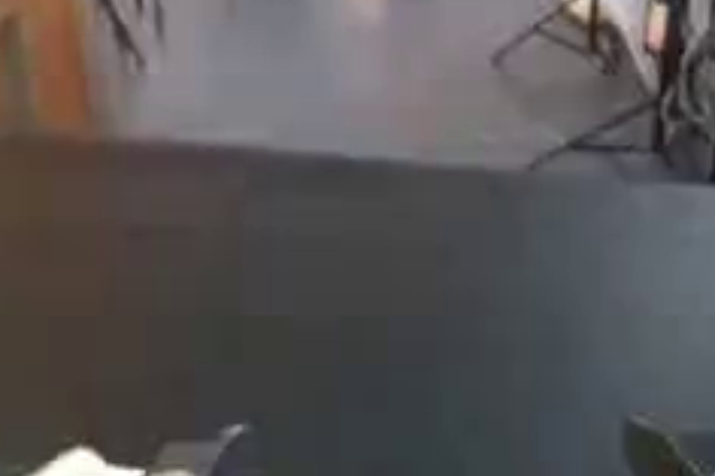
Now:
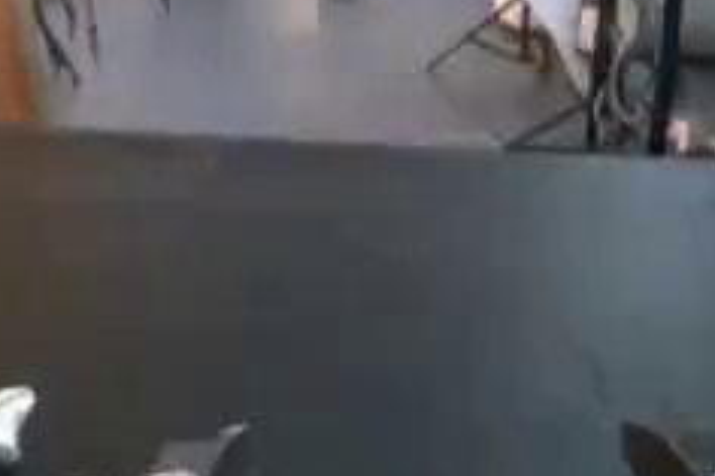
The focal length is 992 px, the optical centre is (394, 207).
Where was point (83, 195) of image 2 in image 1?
[119, 212]
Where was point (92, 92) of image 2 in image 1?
[156, 76]
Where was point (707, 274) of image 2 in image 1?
out of view
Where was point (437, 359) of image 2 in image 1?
[477, 416]
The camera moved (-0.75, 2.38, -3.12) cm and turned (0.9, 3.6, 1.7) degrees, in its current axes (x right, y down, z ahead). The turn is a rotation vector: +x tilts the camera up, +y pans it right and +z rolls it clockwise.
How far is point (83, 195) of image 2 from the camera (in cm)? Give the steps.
Match in image 1: (119, 212)
Lens distortion: small
Without the rotation = (119, 212) rotated by (-0.9, -3.6, -1.7) degrees = (51, 237)
Disparity in y = 237 - 195 = 42 px
Pixels from centre = 237 - 207 = 30 px
Depth = (focal length * move down - pixels from centre * move ahead) / disparity = (992 * 2.38 - 30 * (-3.12)) / 42 = (2360.96 - (-93.6)) / 42 = 2454.56 / 42 = 58.4 cm
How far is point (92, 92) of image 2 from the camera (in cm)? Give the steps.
Match in image 1: (156, 76)
Lens distortion: small
Without the rotation = (156, 76) rotated by (-0.9, -3.6, -1.7) degrees = (86, 98)
Disparity in x = 86 - 92 = -6 px, too small to triangulate
Depth ~ 349.5 cm
